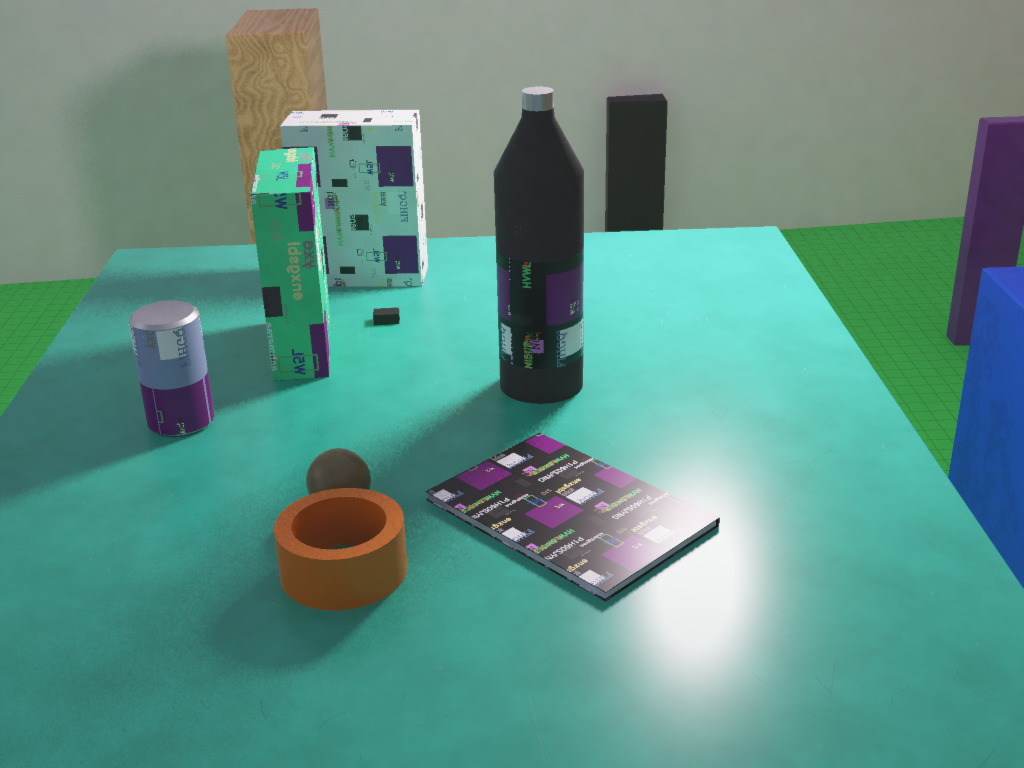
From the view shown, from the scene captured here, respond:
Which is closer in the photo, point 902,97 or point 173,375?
point 173,375

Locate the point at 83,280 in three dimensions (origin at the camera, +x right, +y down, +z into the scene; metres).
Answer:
(-1.361, -0.329, 3.888)

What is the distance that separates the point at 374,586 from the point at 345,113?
73.5cm

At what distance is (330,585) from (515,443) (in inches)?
11.59

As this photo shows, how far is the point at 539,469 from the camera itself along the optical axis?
1.121 m

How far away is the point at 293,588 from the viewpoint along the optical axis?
0.964 m

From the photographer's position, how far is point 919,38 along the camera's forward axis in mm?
3925

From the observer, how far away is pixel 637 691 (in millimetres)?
867

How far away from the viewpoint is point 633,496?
1.077 meters

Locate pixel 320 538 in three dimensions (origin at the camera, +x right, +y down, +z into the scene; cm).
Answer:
(-16.0, 12.9, 102.5)

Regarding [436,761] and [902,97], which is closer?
[436,761]

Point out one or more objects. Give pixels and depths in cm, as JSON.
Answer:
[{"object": "block", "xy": [386, 316], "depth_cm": 143.5}]

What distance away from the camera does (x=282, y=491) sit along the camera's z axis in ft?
3.659

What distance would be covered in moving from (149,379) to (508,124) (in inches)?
111.35

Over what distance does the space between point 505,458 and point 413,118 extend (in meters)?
0.522

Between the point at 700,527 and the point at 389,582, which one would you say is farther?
the point at 700,527

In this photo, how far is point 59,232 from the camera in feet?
12.549

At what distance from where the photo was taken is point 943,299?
11.818 feet
